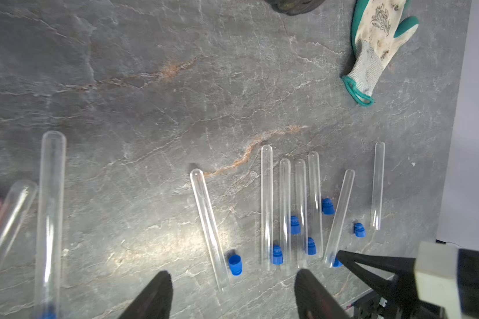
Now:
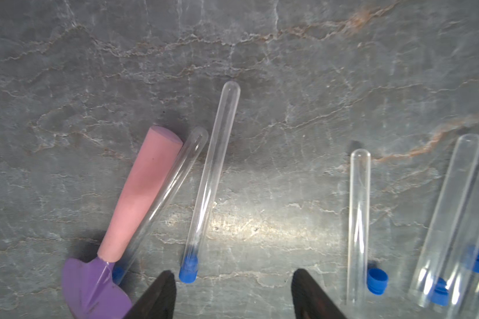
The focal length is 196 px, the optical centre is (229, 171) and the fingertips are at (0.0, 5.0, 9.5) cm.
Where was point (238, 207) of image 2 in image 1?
[95, 246]
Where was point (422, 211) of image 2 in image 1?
[254, 202]
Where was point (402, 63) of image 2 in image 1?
[211, 102]
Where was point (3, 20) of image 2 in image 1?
out of view
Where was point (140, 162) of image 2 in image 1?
out of view
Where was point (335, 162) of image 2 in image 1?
[180, 182]
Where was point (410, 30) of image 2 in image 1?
[210, 78]
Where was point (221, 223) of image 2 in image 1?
[79, 268]
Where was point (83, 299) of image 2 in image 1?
out of view
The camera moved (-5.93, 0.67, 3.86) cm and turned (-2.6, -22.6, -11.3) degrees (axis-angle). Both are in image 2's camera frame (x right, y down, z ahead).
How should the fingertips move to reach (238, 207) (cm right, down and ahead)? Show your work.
Same point in image 1: (95, 246)
Lens distortion: small
Corrected for the turn = (95, 246) rotated by (2.6, 22.6, 11.3) degrees = (180, 209)
Shift in x = 180 - 238 = -58 px
Pixels from centre = 180 - 229 = -49 px
Depth = (focal length · move right - pixels from centre · move ahead) / shift = (196 · (-5.93) - (-49) · 3.86) / (-58) = (-1162.28 - (-189.14)) / (-58) = -973.14 / (-58) = 16.8 cm
Right of the camera ≈ 0.8 cm
Down from the camera ≈ 2.9 cm
From the fingertips = (right, down, depth) - fingertips = (0.8, 2.9, 16.8) - (0.0, 5.0, 9.5) = (0.8, -2.1, 7.3) cm
Is that point where the fingertips would close? no
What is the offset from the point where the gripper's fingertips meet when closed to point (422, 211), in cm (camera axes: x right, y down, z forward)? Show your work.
Same point in image 1: (254, 202)
Lens distortion: small
Corrected for the turn = (254, 202) rotated by (2.6, 22.6, 11.3) degrees = (333, 210)
Shift in x = 333 - 422 = -89 px
Pixels from centre = 333 - 229 = 104 px
Depth = (focal length · move right - pixels from centre · move ahead) / shift = (196 · (-5.93) - 104 · 3.86) / (-89) = (-1162.28 - 401.44) / (-89) = -1563.72 / (-89) = 17.6 cm
Right of the camera ≈ 17.4 cm
Down from the camera ≈ 3.4 cm
From the fingertips = (right, down, depth) - fingertips = (17.4, 3.4, 17.6) - (0.0, 5.0, 9.5) = (17.4, -1.6, 8.1) cm
Is that point where the fingertips would close? no
